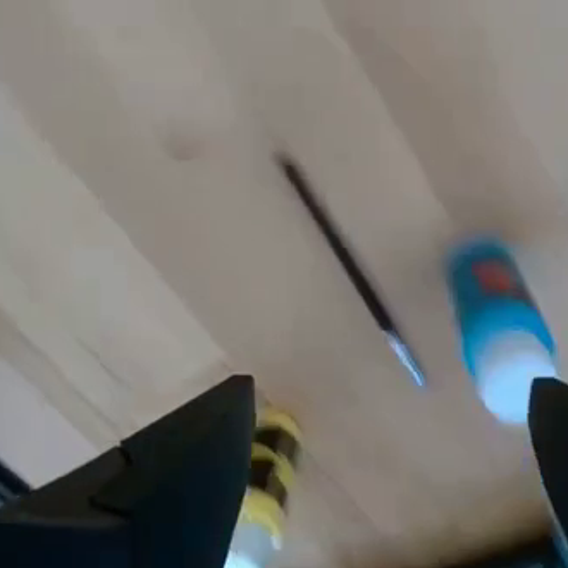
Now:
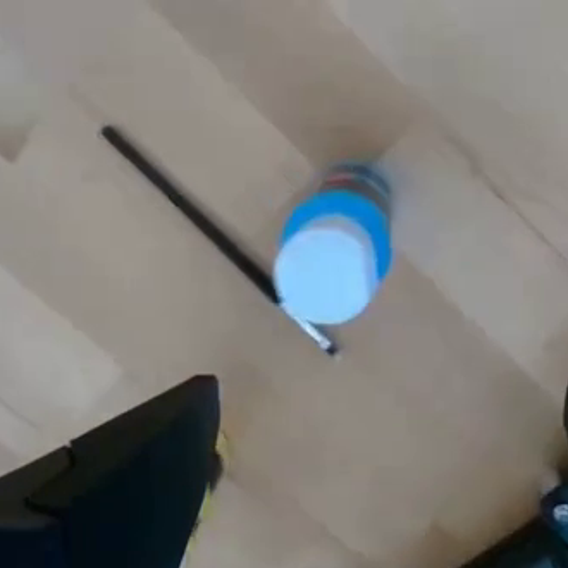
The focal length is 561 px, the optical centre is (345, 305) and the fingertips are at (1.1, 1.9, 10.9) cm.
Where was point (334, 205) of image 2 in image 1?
[521, 318]
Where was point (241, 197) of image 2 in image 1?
[385, 240]
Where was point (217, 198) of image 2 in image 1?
[362, 237]
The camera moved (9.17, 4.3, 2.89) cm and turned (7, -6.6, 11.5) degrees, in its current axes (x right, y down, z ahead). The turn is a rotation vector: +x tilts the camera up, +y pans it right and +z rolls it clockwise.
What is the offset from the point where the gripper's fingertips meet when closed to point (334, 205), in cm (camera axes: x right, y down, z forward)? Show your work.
Same point in image 1: (521, 318)
Lens distortion: small
Corrected for the turn = (521, 318) rotated by (-7, 6.6, -11.5) degrees = (602, 345)
Disparity in x = 602 − 334 = 268 px
Pixels from centre = 602 − 345 = 257 px
Depth = (focal length × move right − pixels from centre × move ahead) / disparity = (561 × 9.17 − 257 × 2.89) / 268 = (5144.37 − 742.73) / 268 = 4401.64 / 268 = 16.4 cm
Right of the camera = (x − centre x) × depth / focal length = (334 − 345) × 16.4 / 561 = -0.3 cm
Down from the camera = (y − centre y) × depth / focal length = (205 − 305) × 16.4 / 561 = -2.9 cm
From the fingertips = (right, down, depth) − fingertips = (-0.3, -2.9, 16.4) − (1.1, 1.9, 10.9) = (-1.4, -4.8, 5.5) cm
If I closed now, would that point be between the fingertips? no
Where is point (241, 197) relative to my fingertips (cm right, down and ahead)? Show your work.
Same point in image 1: (385, 240)
Lens distortion: small
Corrected for the turn = (385, 240) rotated by (-7, 6.6, -11.5) degrees = (443, 295)
Disparity in x = 443 − 241 = 202 px
Pixels from centre = 443 − 345 = 98 px
Depth = (focal length × move right − pixels from centre × move ahead) / disparity = (561 × 9.17 − 98 × 2.89) / 202 = (5144.37 − 283.22) / 202 = 4861.15 / 202 = 24.1 cm
Right of the camera = (x − centre x) × depth / focal length = (241 − 345) × 24.1 / 561 = -4.5 cm
Down from the camera = (y − centre y) × depth / focal length = (197 − 305) × 24.1 / 561 = -4.6 cm
From the fingertips = (right, down, depth) − fingertips = (-4.5, -4.6, 24.1) − (1.1, 1.9, 10.9) = (-5.6, -6.5, 13.2) cm
If I closed now, would that point be between the fingertips? no
